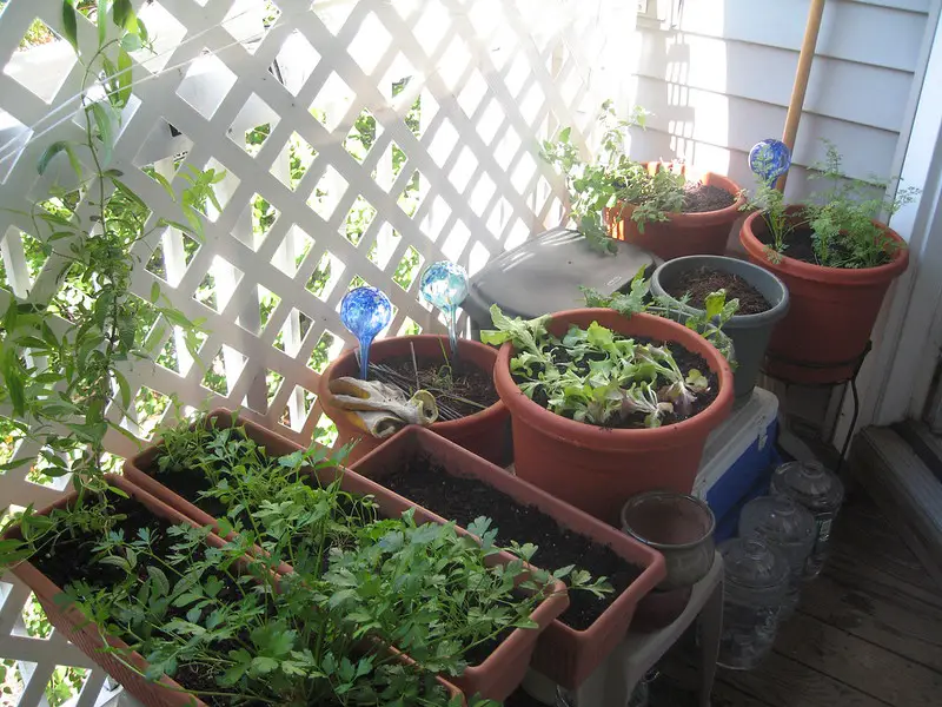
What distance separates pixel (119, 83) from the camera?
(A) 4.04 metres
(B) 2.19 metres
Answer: B
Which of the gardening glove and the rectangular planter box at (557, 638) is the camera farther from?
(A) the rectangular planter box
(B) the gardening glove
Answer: B
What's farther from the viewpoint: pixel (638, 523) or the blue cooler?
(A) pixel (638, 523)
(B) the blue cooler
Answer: B
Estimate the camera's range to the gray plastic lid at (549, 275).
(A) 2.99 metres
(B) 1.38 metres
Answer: A
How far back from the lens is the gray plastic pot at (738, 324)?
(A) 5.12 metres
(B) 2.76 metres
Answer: B
